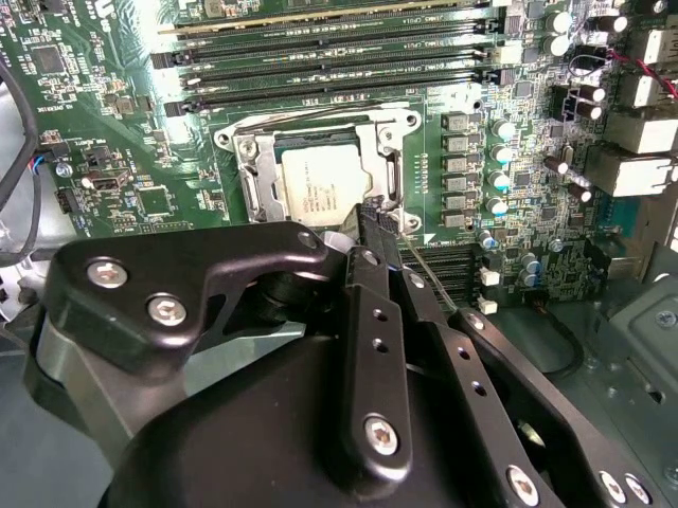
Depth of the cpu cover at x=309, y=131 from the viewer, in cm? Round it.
About 21 cm.
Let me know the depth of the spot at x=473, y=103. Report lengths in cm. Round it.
About 20 cm.
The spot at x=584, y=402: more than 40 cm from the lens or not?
No.
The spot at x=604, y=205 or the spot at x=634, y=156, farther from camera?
The spot at x=604, y=205.
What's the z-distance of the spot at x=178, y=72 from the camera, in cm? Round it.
About 19 cm.
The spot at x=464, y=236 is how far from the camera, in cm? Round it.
About 24 cm.
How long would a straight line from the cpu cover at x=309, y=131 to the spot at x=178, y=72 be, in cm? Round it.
About 7 cm.
